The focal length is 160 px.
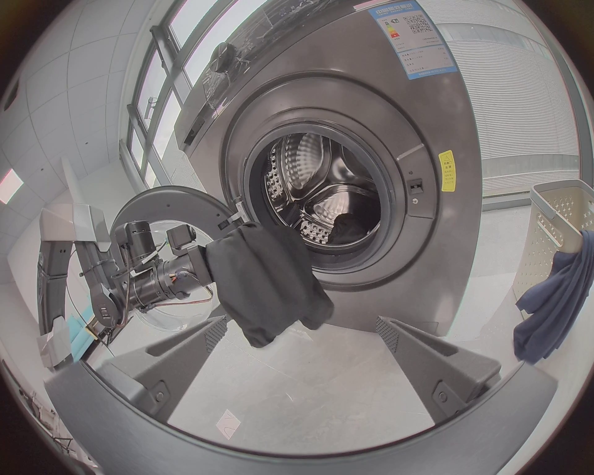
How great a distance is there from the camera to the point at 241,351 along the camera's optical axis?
0.600 metres

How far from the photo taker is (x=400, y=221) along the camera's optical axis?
0.229 metres

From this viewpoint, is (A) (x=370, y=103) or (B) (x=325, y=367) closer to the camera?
(A) (x=370, y=103)

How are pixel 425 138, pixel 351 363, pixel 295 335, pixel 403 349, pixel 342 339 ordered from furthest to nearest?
pixel 295 335, pixel 342 339, pixel 351 363, pixel 425 138, pixel 403 349

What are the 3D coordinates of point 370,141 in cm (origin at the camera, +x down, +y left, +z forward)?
(-13.1, -9.9, 18.8)

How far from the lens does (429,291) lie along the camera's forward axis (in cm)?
26.1

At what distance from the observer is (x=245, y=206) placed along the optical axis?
1.270 ft

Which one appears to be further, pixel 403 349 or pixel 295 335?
pixel 295 335

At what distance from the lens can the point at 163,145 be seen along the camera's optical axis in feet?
5.383

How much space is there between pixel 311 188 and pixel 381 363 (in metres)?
0.639

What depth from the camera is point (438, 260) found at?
0.721ft

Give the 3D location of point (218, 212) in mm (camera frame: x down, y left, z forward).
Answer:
(-60, 194, 367)

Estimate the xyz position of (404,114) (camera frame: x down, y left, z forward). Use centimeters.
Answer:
(-14.9, -13.0, 14.2)

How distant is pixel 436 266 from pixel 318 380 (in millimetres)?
469

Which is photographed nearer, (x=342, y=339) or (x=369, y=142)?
(x=369, y=142)

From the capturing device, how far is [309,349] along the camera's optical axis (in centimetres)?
50.6

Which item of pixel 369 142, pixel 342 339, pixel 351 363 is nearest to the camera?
pixel 369 142

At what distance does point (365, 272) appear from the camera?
1.066 feet

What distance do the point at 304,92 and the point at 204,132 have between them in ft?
0.834

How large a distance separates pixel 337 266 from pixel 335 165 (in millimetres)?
332

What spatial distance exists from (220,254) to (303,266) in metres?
0.109

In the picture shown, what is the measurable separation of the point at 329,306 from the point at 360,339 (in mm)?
359

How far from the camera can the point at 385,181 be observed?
206 millimetres
